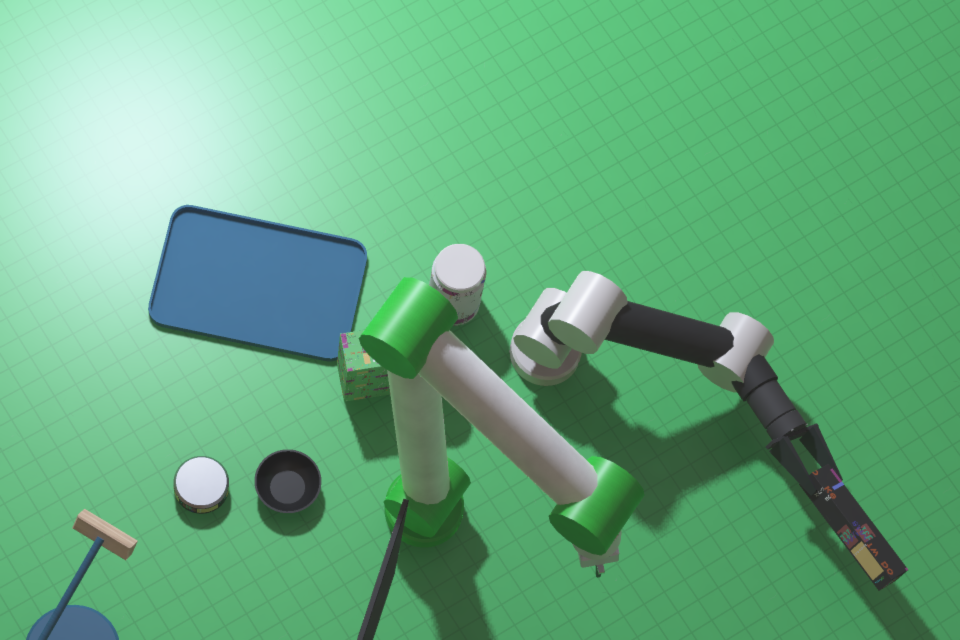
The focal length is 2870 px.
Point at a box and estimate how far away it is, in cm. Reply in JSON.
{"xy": [359, 370], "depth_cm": 438.4}
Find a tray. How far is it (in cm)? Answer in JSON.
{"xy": [257, 282], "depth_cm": 456.3}
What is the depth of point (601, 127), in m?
4.72
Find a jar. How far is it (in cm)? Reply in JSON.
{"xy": [460, 279], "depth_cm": 443.4}
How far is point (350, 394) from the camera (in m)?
4.48
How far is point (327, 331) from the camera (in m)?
4.54
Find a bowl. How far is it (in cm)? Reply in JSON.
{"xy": [287, 481], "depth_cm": 444.5}
